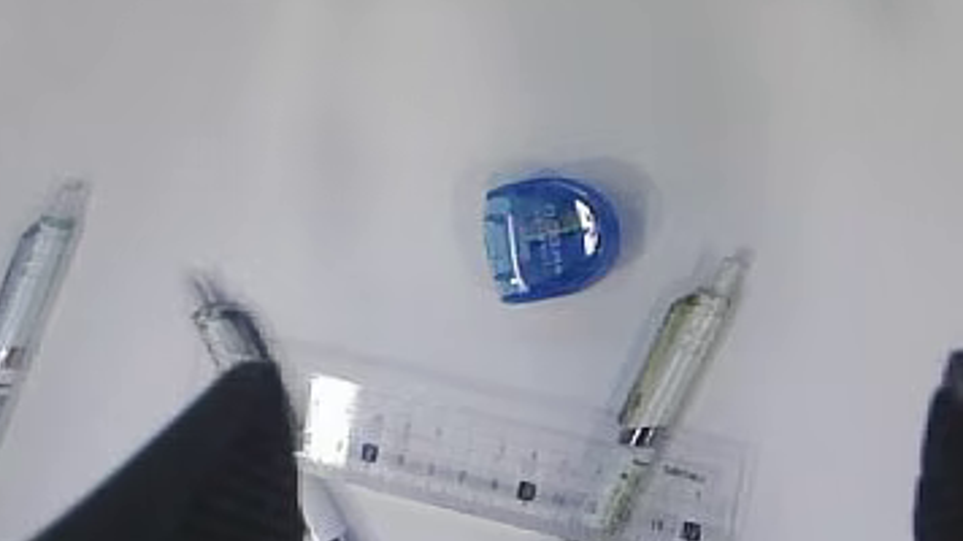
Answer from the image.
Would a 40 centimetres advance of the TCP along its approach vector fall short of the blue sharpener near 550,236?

No

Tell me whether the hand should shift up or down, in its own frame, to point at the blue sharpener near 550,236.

down

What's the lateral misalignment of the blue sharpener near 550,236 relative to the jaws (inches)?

0.4 to the left

